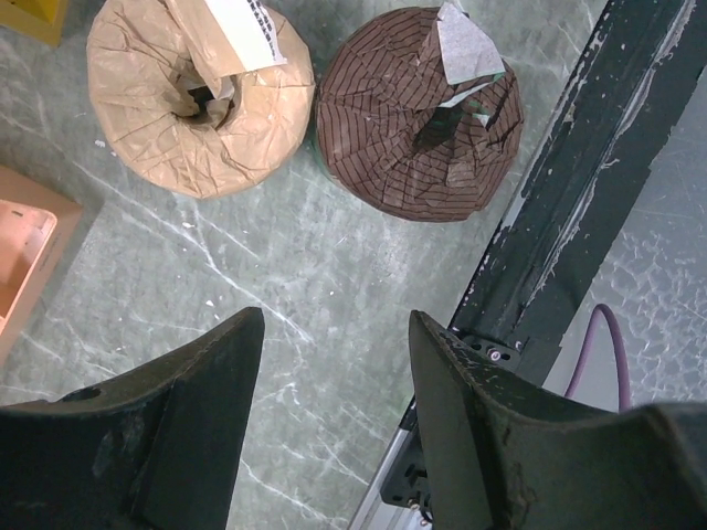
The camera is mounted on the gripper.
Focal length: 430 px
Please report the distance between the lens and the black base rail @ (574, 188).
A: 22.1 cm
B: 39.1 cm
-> B
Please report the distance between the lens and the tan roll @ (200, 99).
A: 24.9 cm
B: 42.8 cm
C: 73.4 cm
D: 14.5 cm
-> A
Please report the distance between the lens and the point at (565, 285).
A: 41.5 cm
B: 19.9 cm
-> A
